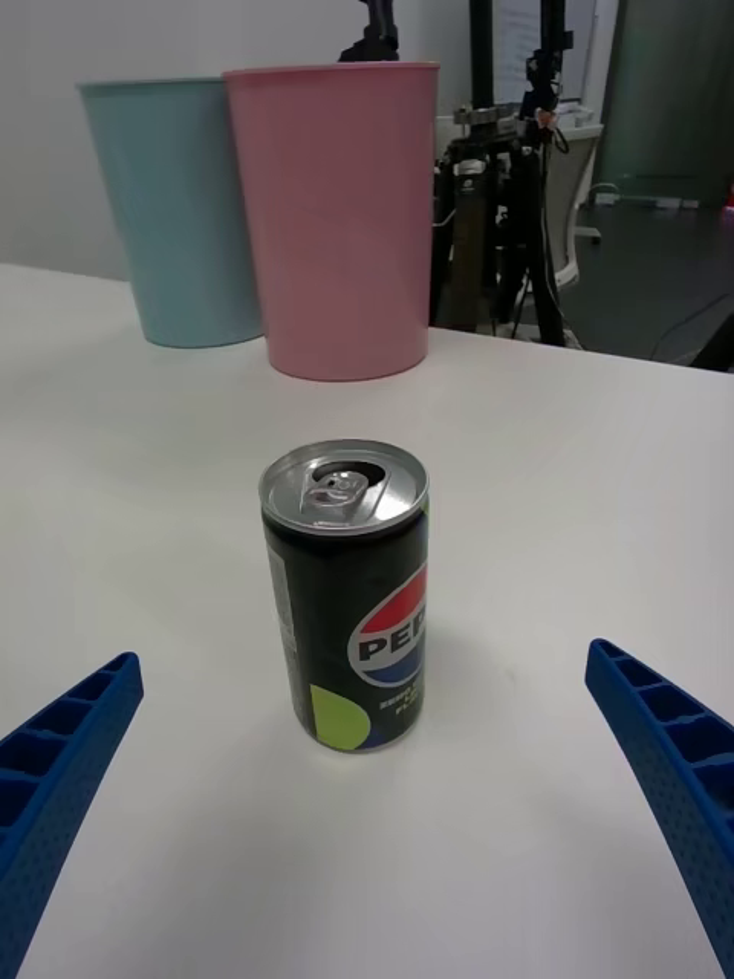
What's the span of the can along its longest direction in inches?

4.4 inches.

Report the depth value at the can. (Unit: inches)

6.8 inches.

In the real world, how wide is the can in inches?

1.9 inches.

